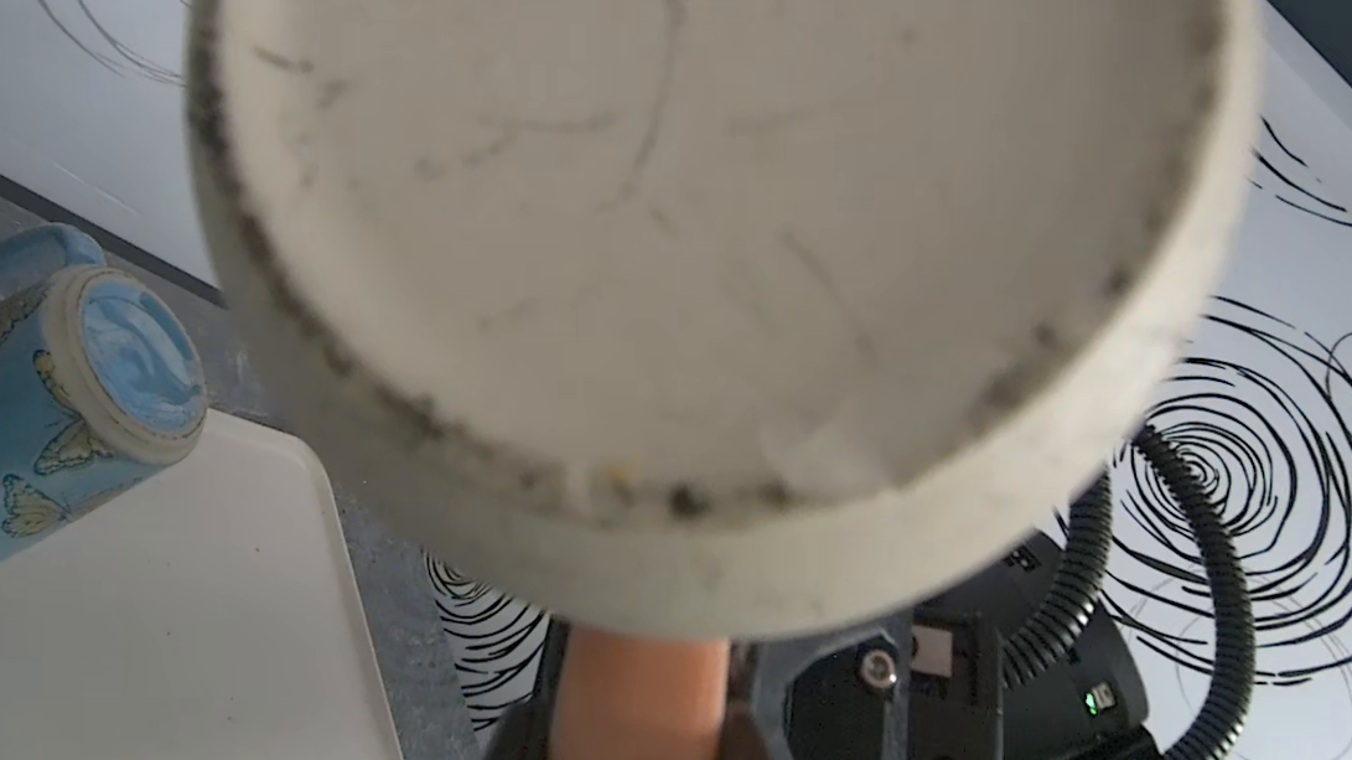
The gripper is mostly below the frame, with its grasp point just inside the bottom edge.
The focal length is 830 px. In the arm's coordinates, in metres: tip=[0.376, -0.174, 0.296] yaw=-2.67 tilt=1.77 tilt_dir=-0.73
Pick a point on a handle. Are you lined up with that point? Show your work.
Handle: pixel (46, 247)
Going straight down, the gripper lands: below the picture
Error right in the picture ≈ -0.158 m
Error up in the picture ≈ 0.270 m
Picture right, in the arm's axes = (cos(yaw), sin(yaw)) = (cos(-2.67), sin(-2.67)) = (-0.891, -0.454)
Picture up, in the arm's axes = (-sin(yaw), cos(yaw)) = (0.454, -0.891)
Move = error right × picture right + error up × picture up = -0.158 × (-0.891, -0.454) + 0.270 × (0.454, -0.891) = (0.263, -0.169) m
New position = tip + move = (0.376, -0.174) + (0.263, -0.169) = (0.639, -0.343) m
Length of the move = √(0.263² + (-0.169)²) = 0.313 m
Lined up (within 0.02 m)? 0.313 ≥ 0.02, so no
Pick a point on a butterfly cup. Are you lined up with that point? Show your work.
Butterfly cup: pixel (87, 361)
Going straight down, the gripper lands: below the picture
Error right in the picture ≈ -0.100 m
Error up in the picture ≈ 0.213 m
Picture right, in the arm's axes = (cos(yaw), sin(yaw)) = (cos(-2.67), sin(-2.67)) = (-0.891, -0.454)
Picture up, in the arm's axes = (-sin(yaw), cos(yaw)) = (0.454, -0.891)
Move = error right × picture right + error up × picture up = -0.100 × (-0.891, -0.454) + 0.213 × (0.454, -0.891) = (0.186, -0.144) m
New position = tip + move = (0.376, -0.174) + (0.186, -0.144) = (0.562, -0.318) m
Length of the move = √(0.186² + (-0.144)²) = 0.235 m
Lined up (within 0.02 m)? 0.235 ≥ 0.02, so no
